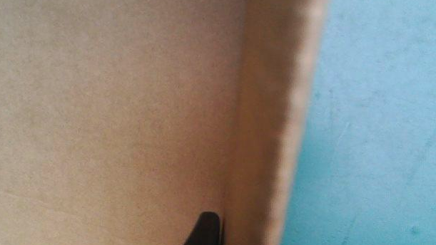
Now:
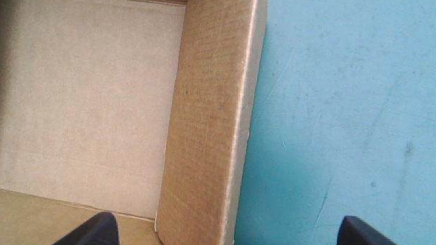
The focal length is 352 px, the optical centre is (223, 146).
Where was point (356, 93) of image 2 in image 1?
[410, 96]
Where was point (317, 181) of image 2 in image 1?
[337, 216]
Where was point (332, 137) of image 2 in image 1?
[366, 157]
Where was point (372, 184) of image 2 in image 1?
[414, 226]
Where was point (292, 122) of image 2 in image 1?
[309, 132]
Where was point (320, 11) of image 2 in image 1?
out of view
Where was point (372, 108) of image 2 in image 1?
[431, 120]
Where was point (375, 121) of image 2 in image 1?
[432, 139]
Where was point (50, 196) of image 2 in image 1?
out of view
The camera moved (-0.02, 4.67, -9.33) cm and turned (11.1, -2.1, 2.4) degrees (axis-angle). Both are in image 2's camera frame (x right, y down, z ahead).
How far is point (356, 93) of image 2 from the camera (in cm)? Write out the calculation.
Match in image 1: (410, 96)
Lens distortion: small
Corrected for the turn = (410, 96) rotated by (-11.1, 2.1, -2.4) degrees = (424, 156)
Disparity in x = 424 - 356 = 68 px
Pixels from centre = 424 - 223 = 201 px
Depth = (focal length × move right - pixels from centre × move ahead) / disparity = (352 × (-0.02) - 201 × (-9.33)) / 68 = (-7.04 - (-1875.33)) / 68 = 1868.29 / 68 = 27.5 cm
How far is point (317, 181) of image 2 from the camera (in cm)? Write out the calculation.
Match in image 1: (337, 216)
Lens distortion: small
Corrected for the turn = (337, 216) rotated by (-11.1, 2.1, -2.4) degrees = (363, 287)
Disparity in y = 287 - 181 = 106 px
Pixels from centre = 287 - 146 = 141 px
Depth = (focal length × move down - pixels from centre × move ahead) / disparity = (352 × 4.67 - 141 × (-9.33)) / 106 = (1643.84 - (-1315.53)) / 106 = 2959.37 / 106 = 27.9 cm
